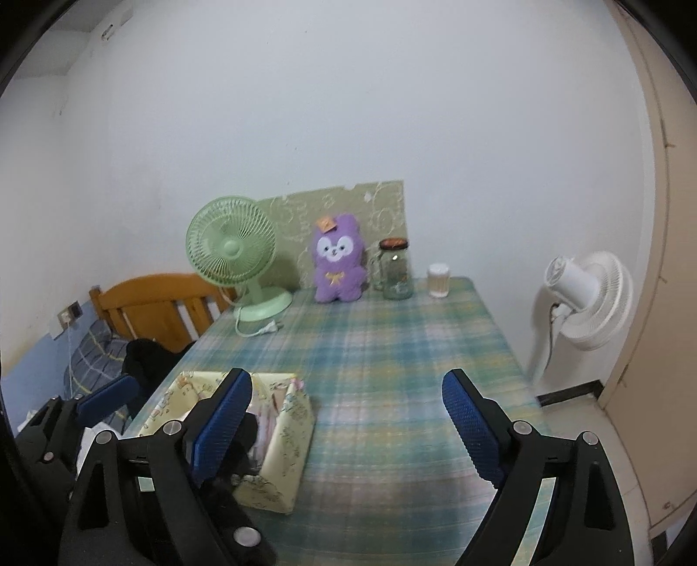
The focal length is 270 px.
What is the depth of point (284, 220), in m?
0.720
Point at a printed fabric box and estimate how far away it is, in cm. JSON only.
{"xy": [286, 464], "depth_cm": 23.9}
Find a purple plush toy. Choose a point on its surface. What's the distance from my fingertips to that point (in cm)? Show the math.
Where the fingertips would meet: pixel (348, 373), depth: about 12.9 cm
Purple plush toy: pixel (337, 250), depth: about 65.7 cm
Forward = object depth - fingertip depth = 65.7 - 12.9 = 52.8 cm
Right of the fingertips: about -2.2 cm
Down from the fingertips: about -15.8 cm
Total distance = sqrt(forward^2 + right^2 + down^2) = sqrt(52.8^2 + (-2.2)^2 + (-15.8)^2) = 55.2 cm
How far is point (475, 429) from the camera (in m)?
0.078
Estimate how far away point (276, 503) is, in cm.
21.4
